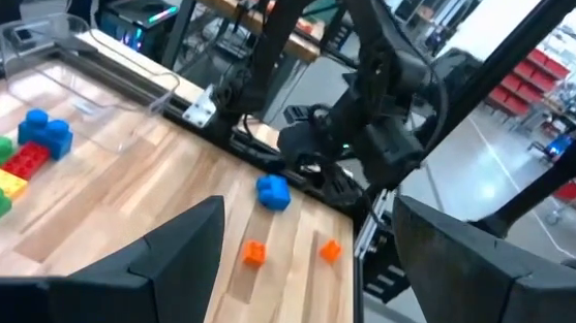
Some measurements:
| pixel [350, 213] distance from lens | 0.761 m |
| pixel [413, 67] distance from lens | 0.400 m |
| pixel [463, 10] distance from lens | 4.734 m |
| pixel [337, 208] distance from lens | 0.763 m |
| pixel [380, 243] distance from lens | 0.784 m |
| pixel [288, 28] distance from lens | 0.582 m |
